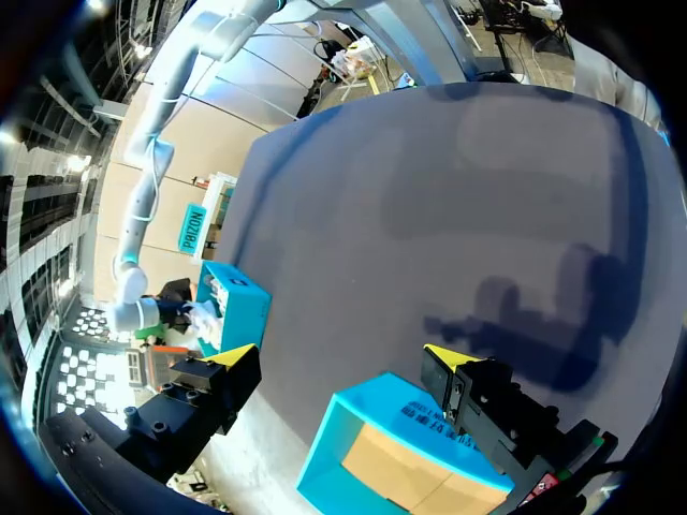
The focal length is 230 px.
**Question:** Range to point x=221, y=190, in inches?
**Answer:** About 71.1 in from the camera.

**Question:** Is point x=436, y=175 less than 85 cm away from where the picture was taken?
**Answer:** Yes

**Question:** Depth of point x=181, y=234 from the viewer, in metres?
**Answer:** Approximately 1.578 m.

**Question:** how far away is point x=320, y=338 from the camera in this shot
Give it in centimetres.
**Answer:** Roughly 49.2 cm from the viewpoint.

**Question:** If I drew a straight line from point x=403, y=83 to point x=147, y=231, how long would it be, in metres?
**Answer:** Roughly 2.624 m in a straight line.

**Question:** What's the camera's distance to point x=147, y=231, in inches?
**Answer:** The camera is 68.3 in from point x=147, y=231.

